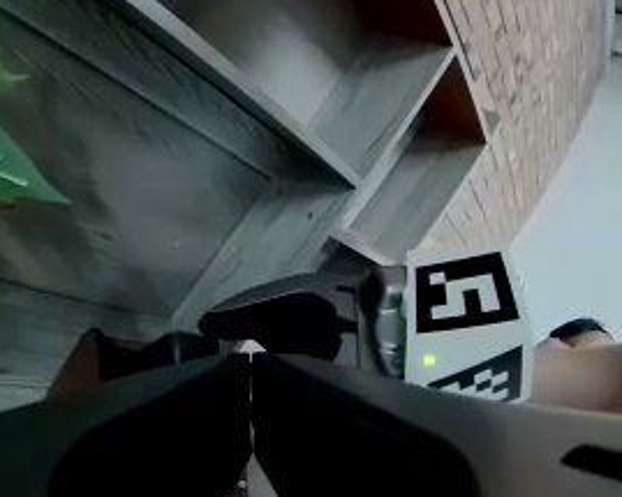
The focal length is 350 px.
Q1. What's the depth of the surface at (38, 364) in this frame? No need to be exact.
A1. I'd say 0.29 metres.

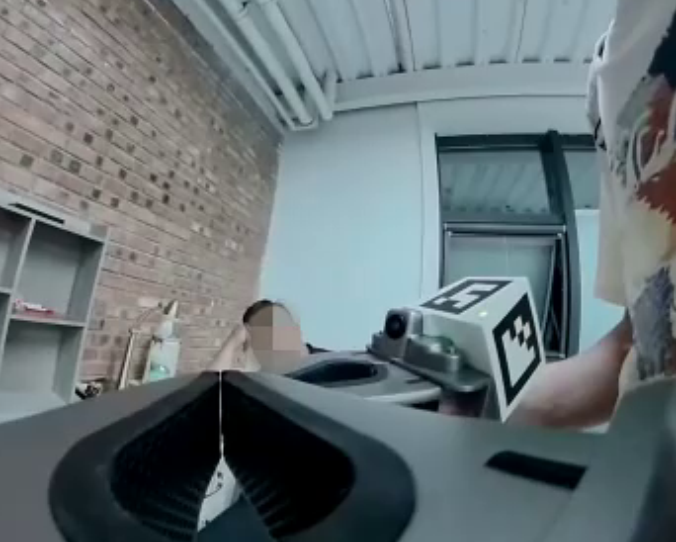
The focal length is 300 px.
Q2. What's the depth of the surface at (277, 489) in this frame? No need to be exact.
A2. I'd say 0.08 metres.

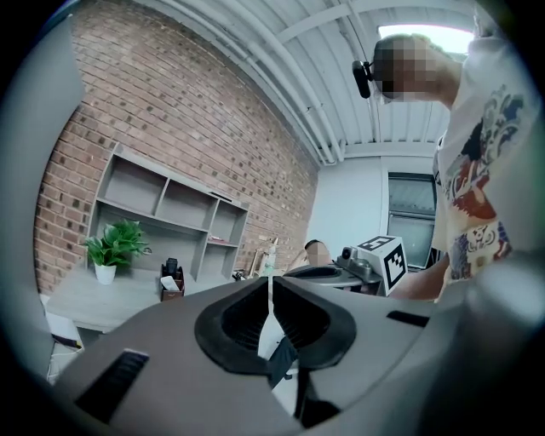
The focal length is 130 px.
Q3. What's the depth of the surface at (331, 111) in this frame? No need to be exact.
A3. I'd say 1.39 metres.

